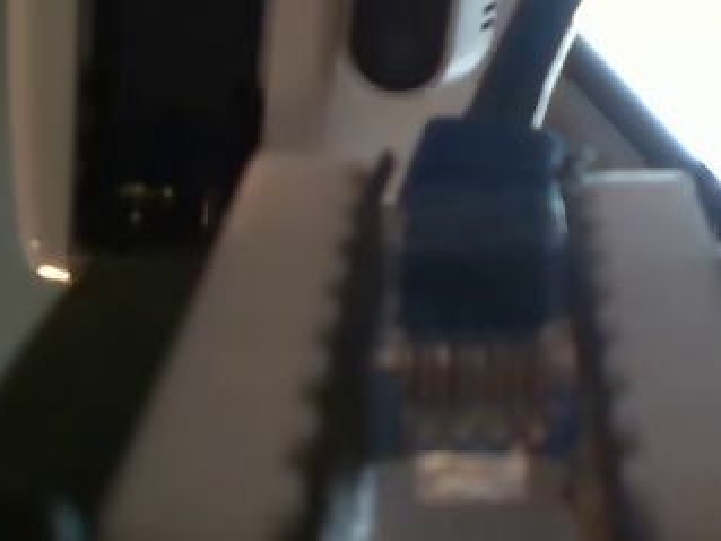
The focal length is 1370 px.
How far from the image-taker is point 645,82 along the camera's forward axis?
277.0 centimetres

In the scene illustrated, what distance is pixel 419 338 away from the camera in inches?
4.06

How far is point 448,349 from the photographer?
0.10 m

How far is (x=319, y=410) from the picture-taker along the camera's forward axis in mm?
83

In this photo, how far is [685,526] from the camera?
0.07 meters

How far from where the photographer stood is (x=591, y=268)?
0.329ft

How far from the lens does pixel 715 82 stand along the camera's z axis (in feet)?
8.85

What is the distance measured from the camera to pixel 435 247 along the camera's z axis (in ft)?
0.36

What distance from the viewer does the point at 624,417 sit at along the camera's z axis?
0.08 m
